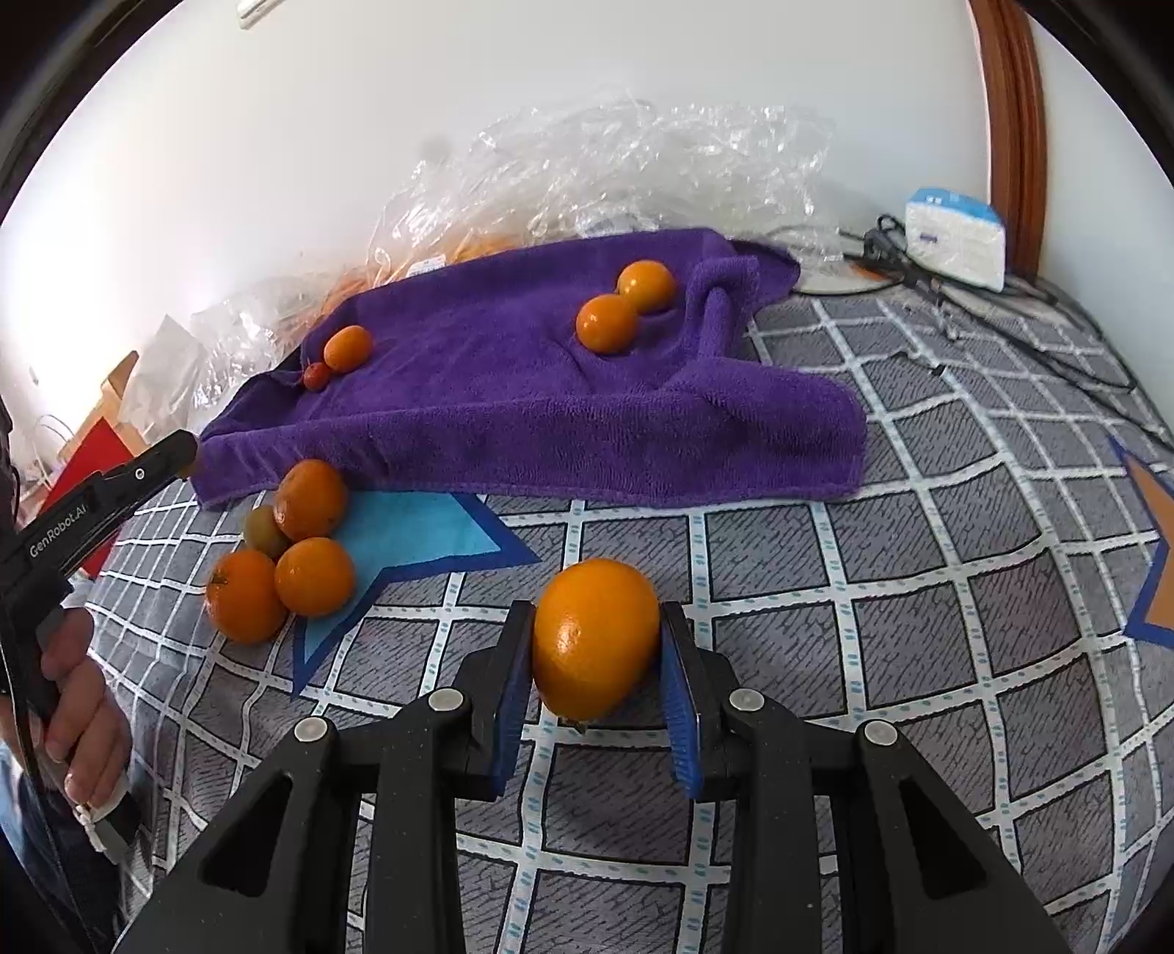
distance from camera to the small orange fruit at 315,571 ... 6 inches.
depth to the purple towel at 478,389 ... 9 inches.
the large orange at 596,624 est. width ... 1 inch.
